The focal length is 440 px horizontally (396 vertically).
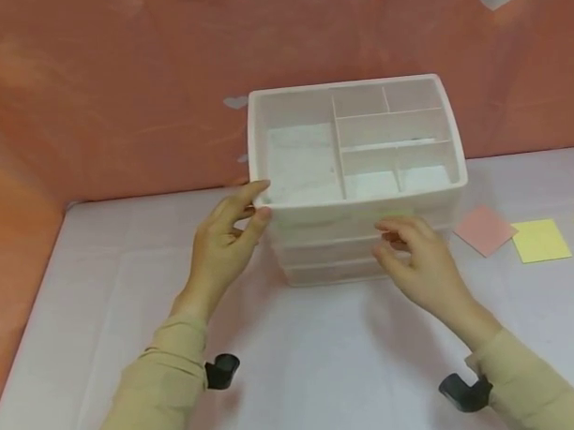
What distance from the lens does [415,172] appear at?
1.657 ft

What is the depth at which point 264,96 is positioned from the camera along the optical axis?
530mm

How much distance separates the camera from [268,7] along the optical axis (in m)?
0.454

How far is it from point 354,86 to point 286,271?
0.297 meters

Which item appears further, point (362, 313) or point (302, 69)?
point (362, 313)

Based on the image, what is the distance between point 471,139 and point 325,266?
33.3 cm

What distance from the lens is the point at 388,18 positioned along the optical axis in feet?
1.528

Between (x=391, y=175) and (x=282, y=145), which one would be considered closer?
(x=391, y=175)

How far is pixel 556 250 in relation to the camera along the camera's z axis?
61.5cm

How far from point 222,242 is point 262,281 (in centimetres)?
20.0

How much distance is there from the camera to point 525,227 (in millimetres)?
649

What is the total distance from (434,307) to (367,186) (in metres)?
0.166

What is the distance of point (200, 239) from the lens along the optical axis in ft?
1.614

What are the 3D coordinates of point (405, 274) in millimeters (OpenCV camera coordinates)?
(119, 67, 440)

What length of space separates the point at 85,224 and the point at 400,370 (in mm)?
557

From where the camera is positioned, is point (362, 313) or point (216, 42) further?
point (362, 313)

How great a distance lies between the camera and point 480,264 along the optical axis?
0.630 metres

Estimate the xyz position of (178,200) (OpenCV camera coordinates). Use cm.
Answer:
(-18.4, -2.9, 81.8)

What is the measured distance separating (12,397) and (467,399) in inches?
21.33

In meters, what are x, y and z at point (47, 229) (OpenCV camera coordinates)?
(-0.362, 0.023, 0.761)

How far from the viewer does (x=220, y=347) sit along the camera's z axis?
634 mm
